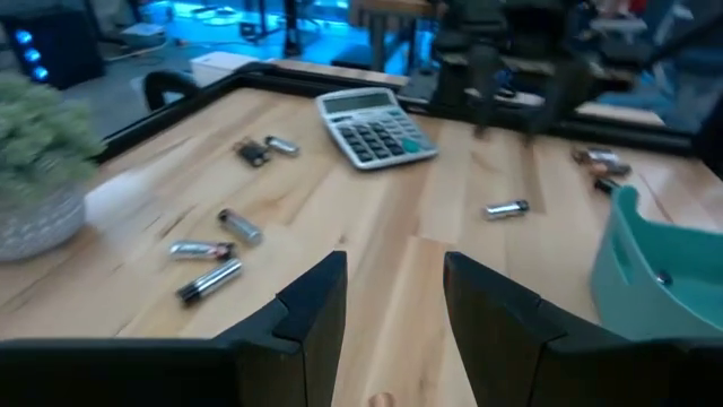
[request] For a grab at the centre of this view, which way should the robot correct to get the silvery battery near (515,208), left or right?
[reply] right
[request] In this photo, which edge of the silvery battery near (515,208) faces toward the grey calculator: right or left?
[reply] left
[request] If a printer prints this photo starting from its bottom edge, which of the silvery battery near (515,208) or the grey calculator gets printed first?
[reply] the silvery battery
